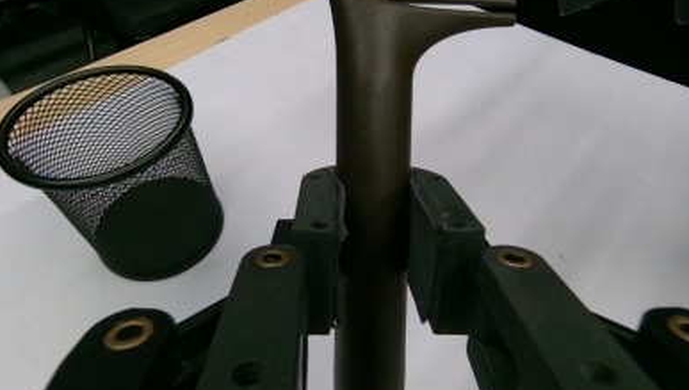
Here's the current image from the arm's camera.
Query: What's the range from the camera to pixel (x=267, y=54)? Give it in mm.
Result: 404 millimeters
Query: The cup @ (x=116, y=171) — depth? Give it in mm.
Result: 169 millimeters
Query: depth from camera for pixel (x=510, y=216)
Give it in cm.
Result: 28.5 centimeters
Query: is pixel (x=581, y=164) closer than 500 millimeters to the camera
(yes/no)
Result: yes
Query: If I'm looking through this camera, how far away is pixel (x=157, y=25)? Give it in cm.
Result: 90.7 centimeters
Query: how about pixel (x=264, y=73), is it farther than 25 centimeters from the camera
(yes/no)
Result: yes
